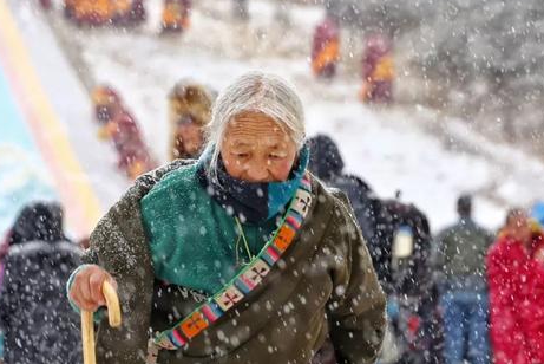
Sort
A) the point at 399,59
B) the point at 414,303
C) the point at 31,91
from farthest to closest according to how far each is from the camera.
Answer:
the point at 399,59, the point at 31,91, the point at 414,303

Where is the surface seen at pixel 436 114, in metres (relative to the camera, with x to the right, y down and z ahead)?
(2.84, -1.17, 36.30)

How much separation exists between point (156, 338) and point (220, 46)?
3465 centimetres

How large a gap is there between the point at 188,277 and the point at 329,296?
0.33m

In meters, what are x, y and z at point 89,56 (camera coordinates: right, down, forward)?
(-3.16, -2.17, 36.33)

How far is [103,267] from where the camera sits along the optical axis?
4357 mm

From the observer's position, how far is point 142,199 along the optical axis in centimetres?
450

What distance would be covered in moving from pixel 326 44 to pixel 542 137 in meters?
4.35

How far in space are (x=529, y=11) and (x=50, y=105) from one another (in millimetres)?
8143

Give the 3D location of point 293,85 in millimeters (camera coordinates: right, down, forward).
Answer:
(46, -207, 4521)

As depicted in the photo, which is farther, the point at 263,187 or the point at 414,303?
the point at 414,303

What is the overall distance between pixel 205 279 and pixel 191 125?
2481 millimetres

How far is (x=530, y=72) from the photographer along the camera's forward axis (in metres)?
34.8

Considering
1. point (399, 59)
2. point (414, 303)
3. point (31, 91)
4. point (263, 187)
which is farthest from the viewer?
point (399, 59)

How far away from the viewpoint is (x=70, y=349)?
10382 millimetres

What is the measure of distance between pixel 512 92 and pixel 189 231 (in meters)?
31.8

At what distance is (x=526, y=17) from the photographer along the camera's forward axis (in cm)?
3362

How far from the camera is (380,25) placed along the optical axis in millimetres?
37100

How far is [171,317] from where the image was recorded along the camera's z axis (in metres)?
4.52

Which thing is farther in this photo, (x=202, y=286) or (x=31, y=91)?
(x=31, y=91)

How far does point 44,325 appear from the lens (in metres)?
10.3

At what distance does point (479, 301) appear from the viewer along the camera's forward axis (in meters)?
14.5

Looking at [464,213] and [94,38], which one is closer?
[464,213]
